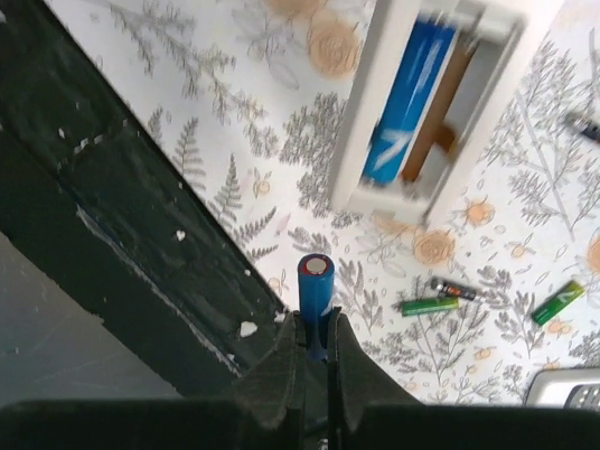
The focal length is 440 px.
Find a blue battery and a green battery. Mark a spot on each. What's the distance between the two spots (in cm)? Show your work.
Blue battery: at (429, 43), depth ≈ 9.7 cm
Green battery: at (573, 289), depth ≈ 33.4 cm
Gap across the image ≈ 18.1 cm
Depth gap = 33.4 − 9.7 = 23.7 cm
Total distance = √(gap across the image² + depth gap²) = √(18.1² + 23.7²) = 29.8 cm
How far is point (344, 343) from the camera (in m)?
0.112
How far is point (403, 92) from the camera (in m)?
0.104
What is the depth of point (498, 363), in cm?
37.9
